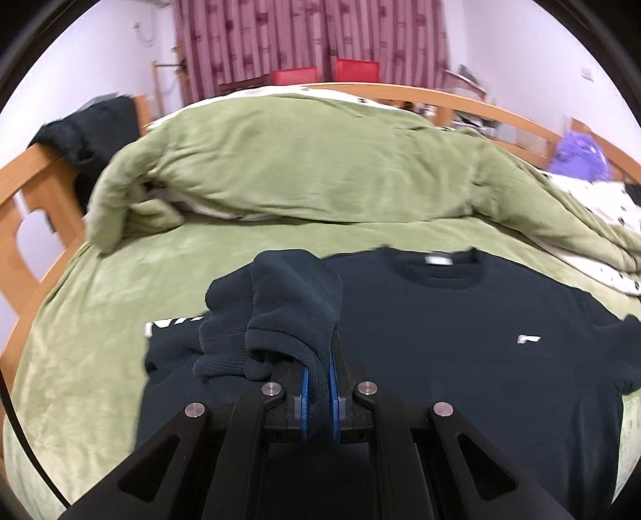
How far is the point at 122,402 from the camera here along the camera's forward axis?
0.686ft

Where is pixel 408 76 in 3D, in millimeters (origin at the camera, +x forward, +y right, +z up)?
(1478, 791, 1744)

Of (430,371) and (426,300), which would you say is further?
(426,300)

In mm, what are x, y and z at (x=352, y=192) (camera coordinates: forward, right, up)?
(436, 66, 160)

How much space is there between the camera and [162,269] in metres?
0.389

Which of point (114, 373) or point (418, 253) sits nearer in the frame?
point (114, 373)

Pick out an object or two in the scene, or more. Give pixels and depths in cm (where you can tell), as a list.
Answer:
- black garment (88, 132)
- crumpled green duvet (301, 160): 43.0 cm

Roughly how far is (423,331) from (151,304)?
1.287 feet

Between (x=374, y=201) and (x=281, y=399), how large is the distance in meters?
0.425

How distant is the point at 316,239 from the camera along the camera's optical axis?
1.358 ft

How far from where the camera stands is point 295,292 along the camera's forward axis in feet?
0.372

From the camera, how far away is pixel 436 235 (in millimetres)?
397

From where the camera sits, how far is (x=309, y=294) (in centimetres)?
11.5

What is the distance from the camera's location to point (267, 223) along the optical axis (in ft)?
1.518

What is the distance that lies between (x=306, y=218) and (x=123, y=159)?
41.1 centimetres

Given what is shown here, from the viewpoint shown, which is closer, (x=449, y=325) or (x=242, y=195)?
(x=449, y=325)

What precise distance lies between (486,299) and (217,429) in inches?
13.70

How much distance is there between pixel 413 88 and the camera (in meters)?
0.588
